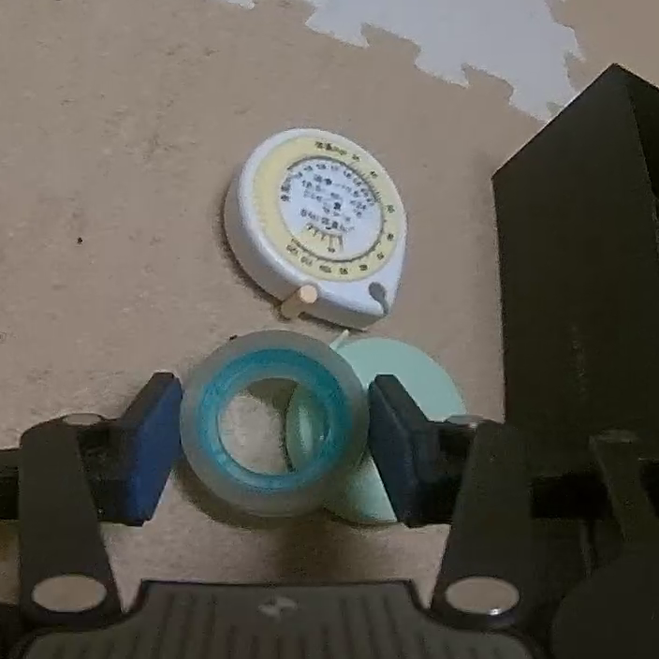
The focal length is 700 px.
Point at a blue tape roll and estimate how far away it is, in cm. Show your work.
Pixel: (295, 358)
Edges: (205, 359), (341, 485)
Size in the image = sqrt((341 - 205)^2 + (485 - 359)^2) = 185 px
Physical size: about 4.0 cm
Distance = focal length * physical size / size in the image = 700 * 4.0 / 185 = 15.1 cm
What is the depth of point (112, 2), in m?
0.222
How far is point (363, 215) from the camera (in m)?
0.196
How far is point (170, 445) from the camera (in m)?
0.132
